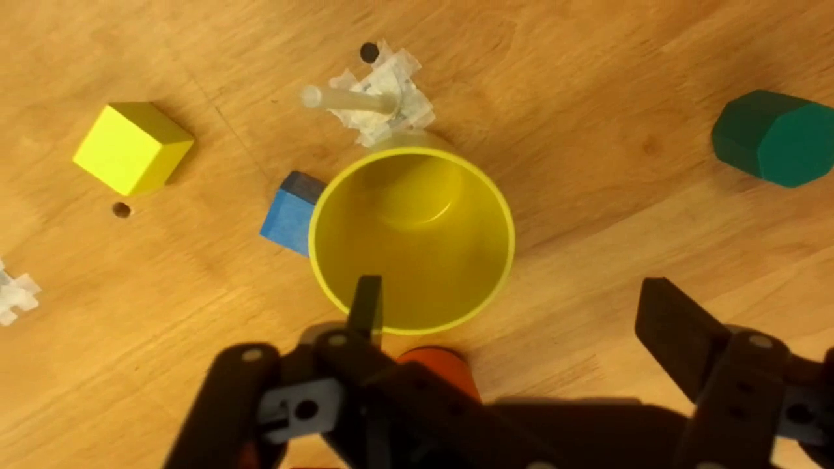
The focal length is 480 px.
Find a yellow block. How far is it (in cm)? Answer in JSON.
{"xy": [137, 144], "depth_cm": 21.9}
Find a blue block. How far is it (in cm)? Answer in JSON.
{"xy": [285, 228], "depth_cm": 23.7}
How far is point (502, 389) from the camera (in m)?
0.318
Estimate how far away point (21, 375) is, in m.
0.308
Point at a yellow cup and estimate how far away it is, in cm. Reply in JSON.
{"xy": [412, 220], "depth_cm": 26.3}
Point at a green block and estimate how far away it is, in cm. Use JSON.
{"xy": [774, 127], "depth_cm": 20.9}
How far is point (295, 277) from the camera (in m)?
0.281
